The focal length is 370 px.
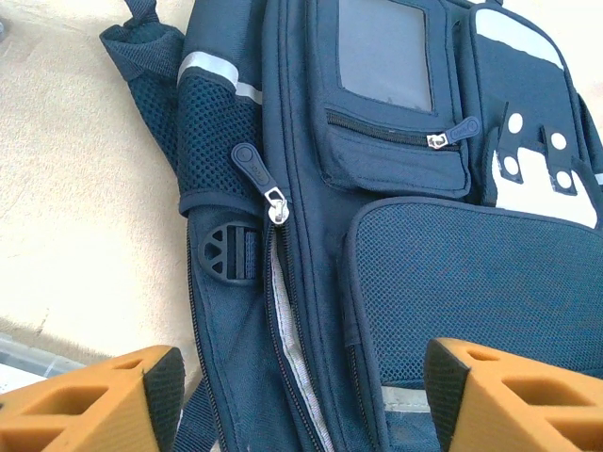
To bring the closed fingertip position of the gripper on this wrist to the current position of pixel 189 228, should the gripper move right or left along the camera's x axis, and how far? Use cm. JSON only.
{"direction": "left", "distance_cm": 5.3}

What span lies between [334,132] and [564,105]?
0.242 metres

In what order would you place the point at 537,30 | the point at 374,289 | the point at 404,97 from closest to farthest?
the point at 374,289, the point at 404,97, the point at 537,30

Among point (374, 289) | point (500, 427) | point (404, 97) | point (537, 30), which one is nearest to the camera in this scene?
point (500, 427)

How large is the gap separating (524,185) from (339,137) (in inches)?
5.97

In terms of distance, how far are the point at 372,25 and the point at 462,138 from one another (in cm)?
9.4

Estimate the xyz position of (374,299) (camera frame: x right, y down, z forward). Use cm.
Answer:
(3.5, 3.4, 16.9)

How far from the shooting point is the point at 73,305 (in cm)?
18.8

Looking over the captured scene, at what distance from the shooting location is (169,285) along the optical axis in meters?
0.210

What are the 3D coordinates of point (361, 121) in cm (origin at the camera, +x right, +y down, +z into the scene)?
(3.6, -5.9, 20.8)

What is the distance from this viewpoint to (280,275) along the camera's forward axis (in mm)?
177

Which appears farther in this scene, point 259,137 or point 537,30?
point 537,30

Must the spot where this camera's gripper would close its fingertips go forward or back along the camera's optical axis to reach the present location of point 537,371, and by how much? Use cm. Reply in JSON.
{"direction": "back", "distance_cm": 2.2}

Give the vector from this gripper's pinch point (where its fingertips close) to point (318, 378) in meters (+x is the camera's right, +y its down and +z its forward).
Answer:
(0.007, 0.032, 0.068)

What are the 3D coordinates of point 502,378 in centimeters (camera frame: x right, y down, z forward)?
(3.9, 2.9, 7.0)

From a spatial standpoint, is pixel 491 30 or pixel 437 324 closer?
pixel 437 324

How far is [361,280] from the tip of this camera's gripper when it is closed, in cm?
8.1

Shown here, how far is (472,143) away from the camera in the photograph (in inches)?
9.66

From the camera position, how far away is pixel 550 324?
0.685 feet

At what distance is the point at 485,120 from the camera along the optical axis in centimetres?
25.4

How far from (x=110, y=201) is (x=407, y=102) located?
18.8cm

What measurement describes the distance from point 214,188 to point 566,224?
22.7 centimetres

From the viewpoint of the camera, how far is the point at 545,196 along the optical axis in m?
0.264

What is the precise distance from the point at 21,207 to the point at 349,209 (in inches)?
6.57

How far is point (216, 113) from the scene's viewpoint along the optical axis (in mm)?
185

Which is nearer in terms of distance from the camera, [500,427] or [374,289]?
[500,427]

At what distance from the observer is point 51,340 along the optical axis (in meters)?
0.181
